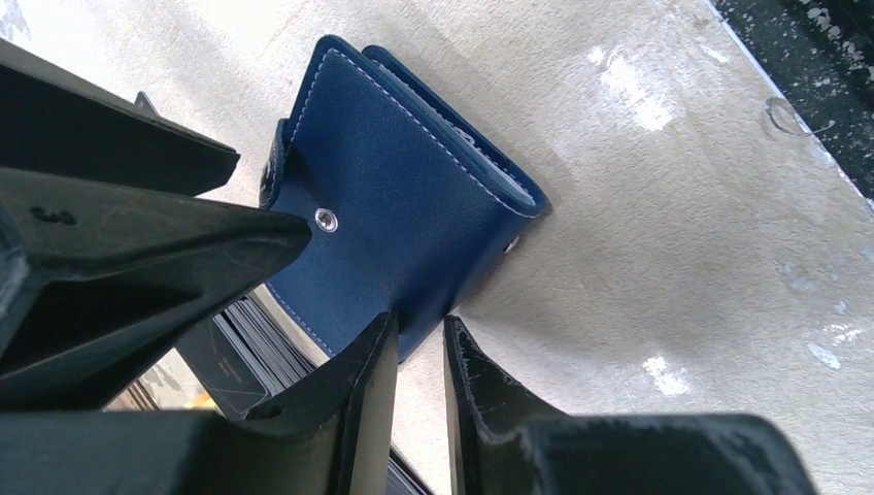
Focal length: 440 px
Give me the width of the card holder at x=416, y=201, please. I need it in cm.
around 8.0 cm
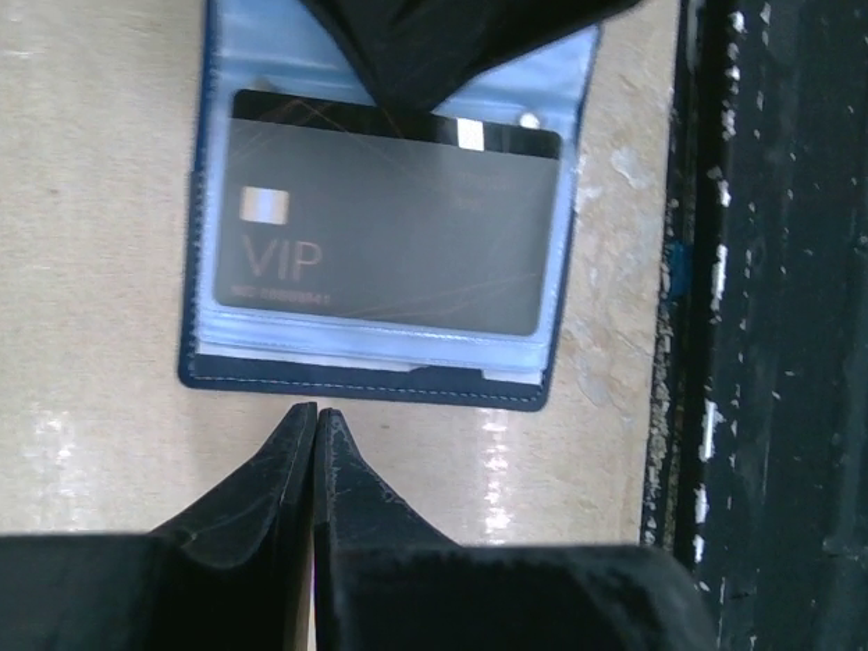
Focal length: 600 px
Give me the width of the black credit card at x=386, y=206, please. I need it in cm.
around 5.3 cm
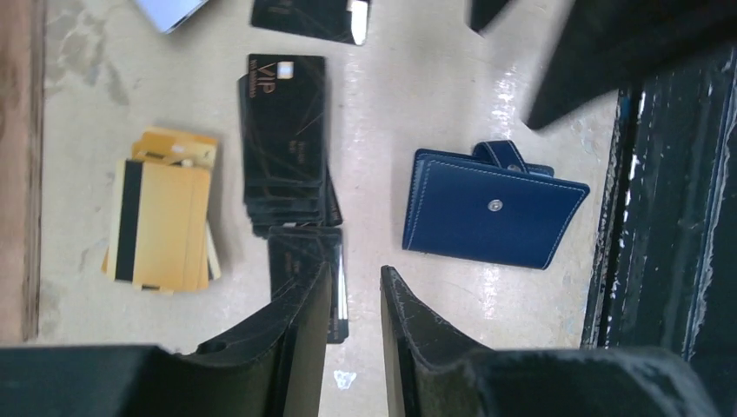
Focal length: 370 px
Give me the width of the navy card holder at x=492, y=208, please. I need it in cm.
around 10.5 cm
